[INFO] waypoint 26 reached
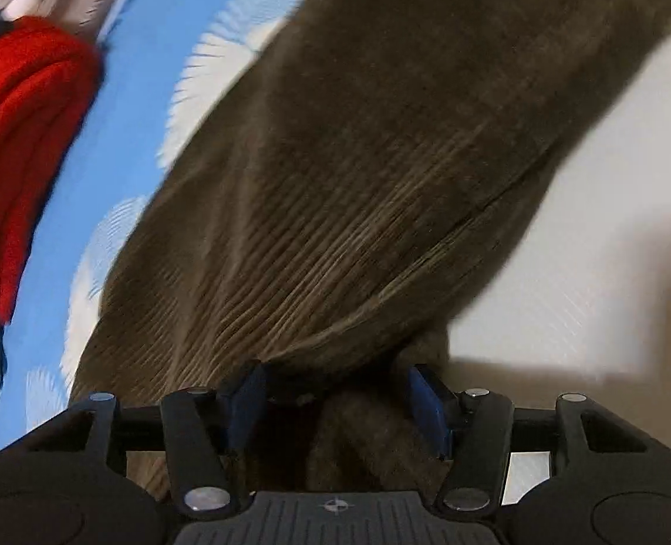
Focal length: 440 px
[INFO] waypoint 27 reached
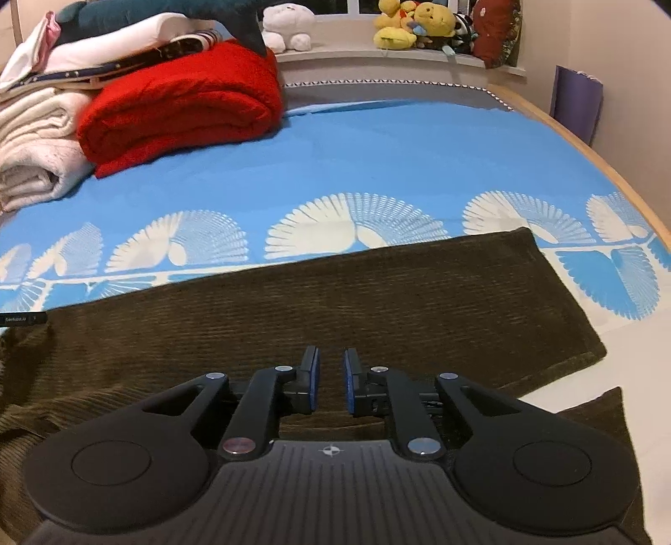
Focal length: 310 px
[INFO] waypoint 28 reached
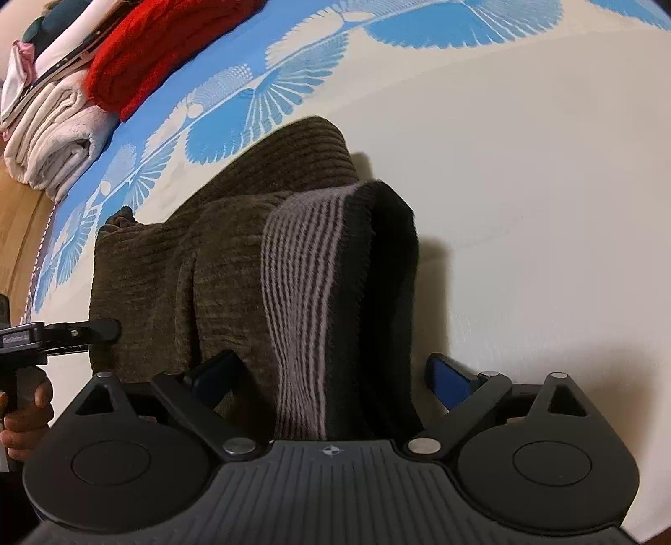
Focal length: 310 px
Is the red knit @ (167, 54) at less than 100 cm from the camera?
Yes.
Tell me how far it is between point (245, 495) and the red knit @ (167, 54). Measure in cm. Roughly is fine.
95 cm.
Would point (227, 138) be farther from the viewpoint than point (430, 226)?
Yes.
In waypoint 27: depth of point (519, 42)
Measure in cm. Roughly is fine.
80 cm.
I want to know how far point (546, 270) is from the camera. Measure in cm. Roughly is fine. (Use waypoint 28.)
13 cm.
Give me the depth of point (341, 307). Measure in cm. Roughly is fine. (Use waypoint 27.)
35 cm.
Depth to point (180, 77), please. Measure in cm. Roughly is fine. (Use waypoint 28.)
59 cm.
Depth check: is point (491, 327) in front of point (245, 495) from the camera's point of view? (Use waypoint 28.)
No.
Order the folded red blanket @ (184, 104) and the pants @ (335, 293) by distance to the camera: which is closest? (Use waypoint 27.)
The pants.
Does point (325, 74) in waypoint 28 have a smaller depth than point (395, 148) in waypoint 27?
Yes.
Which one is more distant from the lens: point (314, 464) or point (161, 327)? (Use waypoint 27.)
Point (161, 327).
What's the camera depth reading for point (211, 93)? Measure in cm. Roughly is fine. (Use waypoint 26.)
35 cm.
